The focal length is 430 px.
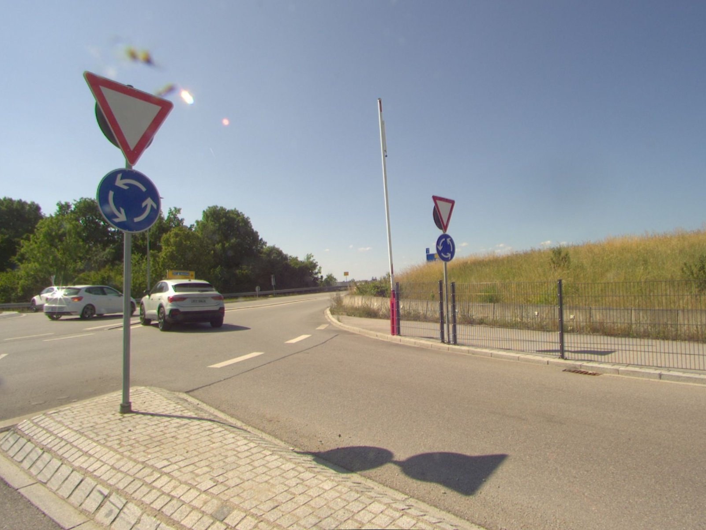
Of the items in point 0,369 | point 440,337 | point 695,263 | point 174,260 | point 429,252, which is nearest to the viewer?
point 0,369

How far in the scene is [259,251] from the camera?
7099 centimetres

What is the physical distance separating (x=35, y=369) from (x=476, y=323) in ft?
37.1

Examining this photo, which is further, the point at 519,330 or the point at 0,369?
the point at 519,330

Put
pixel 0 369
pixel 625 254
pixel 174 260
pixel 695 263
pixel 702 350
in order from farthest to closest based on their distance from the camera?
pixel 174 260, pixel 625 254, pixel 695 263, pixel 702 350, pixel 0 369

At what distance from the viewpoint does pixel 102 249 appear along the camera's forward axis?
52512 mm

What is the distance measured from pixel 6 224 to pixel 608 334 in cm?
6935

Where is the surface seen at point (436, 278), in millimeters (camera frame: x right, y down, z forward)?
(4674, 724, 23889)

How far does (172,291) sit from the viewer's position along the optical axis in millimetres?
13380

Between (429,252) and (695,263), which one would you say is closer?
(695,263)

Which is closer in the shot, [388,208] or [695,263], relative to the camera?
[388,208]

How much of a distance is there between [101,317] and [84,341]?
9357 mm

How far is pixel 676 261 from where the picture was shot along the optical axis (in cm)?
1562

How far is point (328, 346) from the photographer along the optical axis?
9.49 meters

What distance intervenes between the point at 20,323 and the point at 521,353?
57.7ft

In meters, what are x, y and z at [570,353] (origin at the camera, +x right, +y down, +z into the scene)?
(4.26, 1.67, 8.25)

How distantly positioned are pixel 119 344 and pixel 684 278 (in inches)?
694

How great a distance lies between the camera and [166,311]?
13.4m

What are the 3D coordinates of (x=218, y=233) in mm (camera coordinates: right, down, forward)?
(-19773, -4470, 65165)

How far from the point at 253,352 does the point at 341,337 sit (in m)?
2.88

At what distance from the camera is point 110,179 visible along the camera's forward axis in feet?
13.5

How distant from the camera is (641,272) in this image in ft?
50.0

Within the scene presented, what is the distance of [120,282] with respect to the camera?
44367 millimetres
